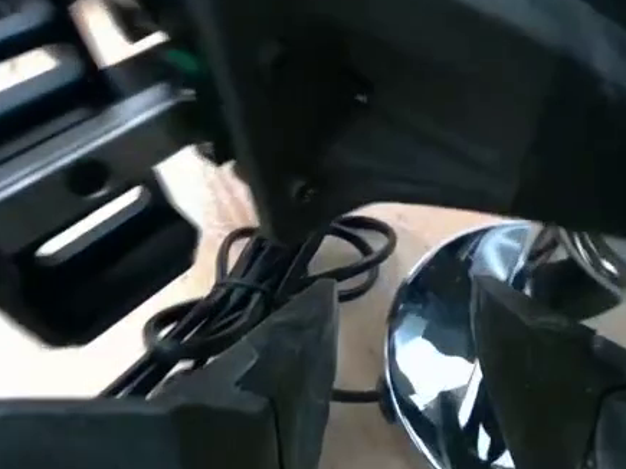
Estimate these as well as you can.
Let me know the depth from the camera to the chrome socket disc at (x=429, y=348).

15.4 cm.

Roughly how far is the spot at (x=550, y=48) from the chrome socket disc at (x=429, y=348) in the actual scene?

Best guess: 12.0 cm.

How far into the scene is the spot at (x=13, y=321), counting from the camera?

Maybe 7.4 cm.

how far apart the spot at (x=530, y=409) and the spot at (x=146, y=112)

7.8 cm or so.

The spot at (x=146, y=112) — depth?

7.3 cm from the camera.

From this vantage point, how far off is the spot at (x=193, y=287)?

Estimated at 19.7 cm.

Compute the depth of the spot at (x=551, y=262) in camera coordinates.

Around 9.4 cm.

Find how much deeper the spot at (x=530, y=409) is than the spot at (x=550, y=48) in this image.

Depth difference is 2.5 cm.

